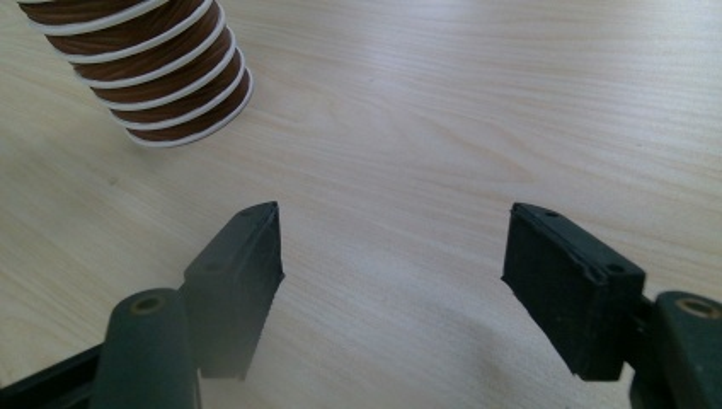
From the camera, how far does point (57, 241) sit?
7.47 inches

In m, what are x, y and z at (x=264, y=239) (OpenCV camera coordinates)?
(-0.023, 0.008, 0.088)

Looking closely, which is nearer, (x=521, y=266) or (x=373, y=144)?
(x=521, y=266)

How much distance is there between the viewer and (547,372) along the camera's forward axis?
0.403 feet

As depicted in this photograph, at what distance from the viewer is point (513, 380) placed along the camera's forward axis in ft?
0.403

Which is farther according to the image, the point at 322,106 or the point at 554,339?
the point at 322,106

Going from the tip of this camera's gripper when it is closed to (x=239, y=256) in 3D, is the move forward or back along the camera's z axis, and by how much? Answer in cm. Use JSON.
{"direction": "back", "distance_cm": 3.8}

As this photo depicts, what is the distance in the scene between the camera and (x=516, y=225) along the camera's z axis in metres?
0.095

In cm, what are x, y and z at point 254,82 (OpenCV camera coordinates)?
(-7.0, -8.1, 24.5)

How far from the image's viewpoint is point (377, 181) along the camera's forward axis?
0.181m

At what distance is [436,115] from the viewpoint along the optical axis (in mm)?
202

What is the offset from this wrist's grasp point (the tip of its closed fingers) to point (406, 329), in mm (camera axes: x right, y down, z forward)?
(8, 40, 25)

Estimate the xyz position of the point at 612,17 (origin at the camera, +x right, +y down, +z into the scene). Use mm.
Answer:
(158, -117, 230)

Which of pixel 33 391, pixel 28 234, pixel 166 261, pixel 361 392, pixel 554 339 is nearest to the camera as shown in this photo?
pixel 33 391

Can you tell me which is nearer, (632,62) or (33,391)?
(33,391)

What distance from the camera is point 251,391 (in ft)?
0.436

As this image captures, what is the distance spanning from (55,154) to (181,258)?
0.453ft

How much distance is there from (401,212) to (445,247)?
1.03 inches

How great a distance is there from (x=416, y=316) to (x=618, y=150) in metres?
0.123

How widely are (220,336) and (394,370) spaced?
0.078m

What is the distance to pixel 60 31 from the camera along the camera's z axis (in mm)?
163

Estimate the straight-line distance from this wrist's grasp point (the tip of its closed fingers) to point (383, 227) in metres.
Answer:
0.053

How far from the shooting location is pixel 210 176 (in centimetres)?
20.0

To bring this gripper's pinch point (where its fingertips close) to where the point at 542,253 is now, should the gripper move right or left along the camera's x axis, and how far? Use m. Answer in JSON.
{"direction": "right", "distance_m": 0.033}

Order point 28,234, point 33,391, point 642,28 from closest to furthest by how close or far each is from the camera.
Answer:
point 33,391
point 28,234
point 642,28

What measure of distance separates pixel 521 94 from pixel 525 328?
129mm

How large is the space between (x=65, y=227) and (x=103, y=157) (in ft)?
0.166
